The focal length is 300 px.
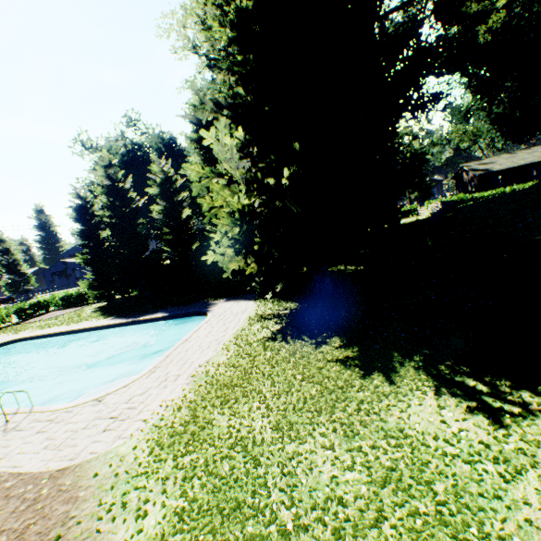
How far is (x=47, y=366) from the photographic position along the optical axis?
23059 mm

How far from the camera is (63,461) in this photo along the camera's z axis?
23.0ft

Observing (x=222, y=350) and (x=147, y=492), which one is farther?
(x=222, y=350)

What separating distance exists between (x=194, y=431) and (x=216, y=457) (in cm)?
111

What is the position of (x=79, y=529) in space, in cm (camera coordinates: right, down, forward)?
(-341, 463, 511)

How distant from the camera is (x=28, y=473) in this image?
22.5ft

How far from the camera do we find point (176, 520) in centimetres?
492

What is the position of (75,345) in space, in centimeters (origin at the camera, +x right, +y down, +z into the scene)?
(-1495, 574, 2216)

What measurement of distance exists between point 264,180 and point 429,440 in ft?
36.8

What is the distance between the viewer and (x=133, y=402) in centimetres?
914

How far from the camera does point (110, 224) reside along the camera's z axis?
1063 inches

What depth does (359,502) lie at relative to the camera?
4588 millimetres

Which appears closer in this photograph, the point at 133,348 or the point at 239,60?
the point at 239,60

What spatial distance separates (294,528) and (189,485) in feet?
7.46

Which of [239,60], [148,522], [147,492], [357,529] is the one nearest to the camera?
[357,529]

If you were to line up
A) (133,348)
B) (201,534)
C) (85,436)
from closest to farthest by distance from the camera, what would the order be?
(201,534) < (85,436) < (133,348)

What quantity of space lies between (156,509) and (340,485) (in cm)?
332

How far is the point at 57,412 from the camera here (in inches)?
376

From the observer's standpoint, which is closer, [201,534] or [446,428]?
[201,534]

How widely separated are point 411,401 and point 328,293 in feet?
30.3

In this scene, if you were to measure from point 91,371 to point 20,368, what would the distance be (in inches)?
365

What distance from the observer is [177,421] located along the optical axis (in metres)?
7.61

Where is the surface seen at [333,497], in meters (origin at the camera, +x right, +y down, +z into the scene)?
(1.01, 3.70, 4.75)
